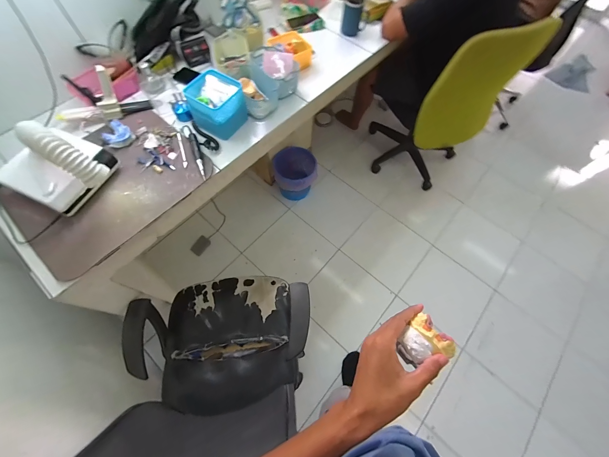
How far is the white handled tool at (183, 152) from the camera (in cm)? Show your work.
Opposite edges: (178, 132), (186, 168)
Actual size across the line of sight: about 11.3 cm
Size in the image = sqrt((186 - 178)^2 + (168 - 132)^2) = 37 px
Focal length: about 260 px
Depth = focal length * actual size / size in the image = 260 * 11.3 / 37 = 79.4 cm
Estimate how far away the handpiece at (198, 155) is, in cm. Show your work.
Opposite edges: (191, 131), (205, 179)
Actual size across the line of sight: about 14.9 cm
Size in the image = sqrt((205 - 191)^2 + (179 - 131)^2) = 50 px
Depth = focal length * actual size / size in the image = 260 * 14.9 / 50 = 77.5 cm
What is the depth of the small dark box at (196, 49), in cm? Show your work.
Opposite edges: (190, 37), (199, 65)
Actual size across the line of sight: about 10.8 cm
Size in the image = sqrt((199 - 190)^2 + (65 - 37)^2) = 29 px
Depth = focal length * actual size / size in the image = 260 * 10.8 / 29 = 96.8 cm
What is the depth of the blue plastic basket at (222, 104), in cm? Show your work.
Opposite edges: (193, 79), (241, 126)
Actual size across the line of sight: about 20.8 cm
Size in the image = sqrt((241 - 193)^2 + (126 - 79)^2) = 67 px
Depth = focal length * actual size / size in the image = 260 * 20.8 / 67 = 80.7 cm
